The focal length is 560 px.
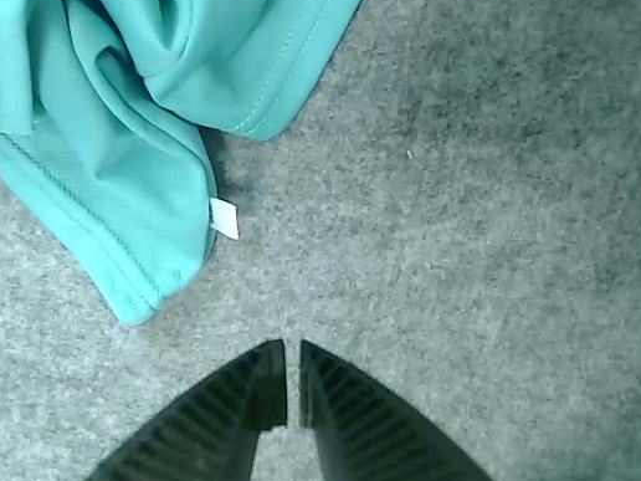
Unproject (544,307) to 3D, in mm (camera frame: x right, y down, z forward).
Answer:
(89, 27, 224)

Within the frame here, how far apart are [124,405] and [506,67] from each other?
0.682 feet

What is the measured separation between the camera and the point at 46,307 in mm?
236

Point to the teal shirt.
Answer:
[131, 73]

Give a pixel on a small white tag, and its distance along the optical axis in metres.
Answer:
(224, 219), 0.208 metres

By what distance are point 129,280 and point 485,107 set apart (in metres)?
0.148

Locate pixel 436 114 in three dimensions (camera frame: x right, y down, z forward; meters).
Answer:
(0.043, -0.046, 0.208)

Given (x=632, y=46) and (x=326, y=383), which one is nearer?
(x=326, y=383)

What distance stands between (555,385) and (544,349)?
17mm

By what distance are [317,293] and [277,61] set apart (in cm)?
9.0

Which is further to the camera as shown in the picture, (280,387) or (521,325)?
(521,325)

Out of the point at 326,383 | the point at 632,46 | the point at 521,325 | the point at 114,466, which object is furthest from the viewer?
the point at 521,325

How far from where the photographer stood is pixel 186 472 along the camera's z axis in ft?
0.290

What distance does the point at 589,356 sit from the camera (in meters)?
0.228

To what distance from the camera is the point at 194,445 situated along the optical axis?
0.095 meters

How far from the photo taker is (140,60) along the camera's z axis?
0.568 ft

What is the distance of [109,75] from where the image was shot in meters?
0.175

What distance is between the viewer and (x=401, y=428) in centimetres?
10.1

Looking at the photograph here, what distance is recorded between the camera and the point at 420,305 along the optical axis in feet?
0.742
